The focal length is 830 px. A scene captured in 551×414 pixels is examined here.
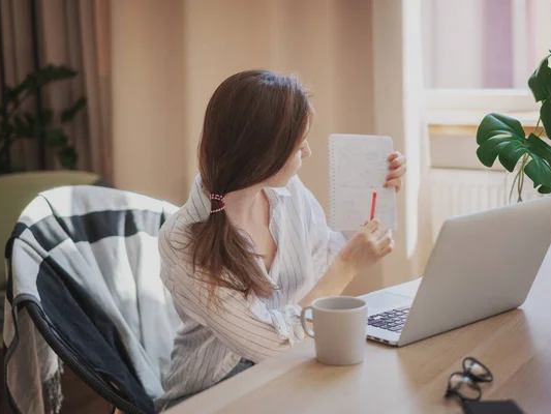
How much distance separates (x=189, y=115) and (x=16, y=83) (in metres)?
0.93

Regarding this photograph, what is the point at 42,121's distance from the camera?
10.4 feet

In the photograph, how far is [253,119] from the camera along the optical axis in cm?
153

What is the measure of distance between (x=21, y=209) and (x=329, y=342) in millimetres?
1700

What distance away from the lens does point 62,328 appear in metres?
1.53

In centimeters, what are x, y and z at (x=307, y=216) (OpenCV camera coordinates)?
(7, 2, 188)

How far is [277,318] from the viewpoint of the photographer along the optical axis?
1522 millimetres

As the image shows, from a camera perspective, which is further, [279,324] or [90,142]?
[90,142]

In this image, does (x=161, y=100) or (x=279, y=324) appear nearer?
(x=279, y=324)

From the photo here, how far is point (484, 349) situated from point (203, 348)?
24.3 inches

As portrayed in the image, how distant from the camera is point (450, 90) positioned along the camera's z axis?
2822mm

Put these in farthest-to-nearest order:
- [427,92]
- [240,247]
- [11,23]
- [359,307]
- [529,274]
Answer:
1. [11,23]
2. [427,92]
3. [240,247]
4. [529,274]
5. [359,307]

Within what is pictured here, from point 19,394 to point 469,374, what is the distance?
0.90 m

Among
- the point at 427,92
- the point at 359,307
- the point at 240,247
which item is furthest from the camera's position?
the point at 427,92

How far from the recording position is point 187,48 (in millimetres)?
2780

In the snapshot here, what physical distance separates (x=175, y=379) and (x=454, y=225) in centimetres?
76

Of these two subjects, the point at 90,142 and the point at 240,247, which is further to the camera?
the point at 90,142

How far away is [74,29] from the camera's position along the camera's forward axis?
10.5 feet

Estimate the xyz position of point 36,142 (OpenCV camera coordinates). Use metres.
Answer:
(-0.98, -0.26, 3.37)

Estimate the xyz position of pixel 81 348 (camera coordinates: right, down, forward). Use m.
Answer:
(-0.36, 0.26, 1.53)

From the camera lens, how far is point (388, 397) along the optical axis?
1010 mm

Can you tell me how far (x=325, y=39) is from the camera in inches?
99.4

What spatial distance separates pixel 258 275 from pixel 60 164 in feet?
6.09
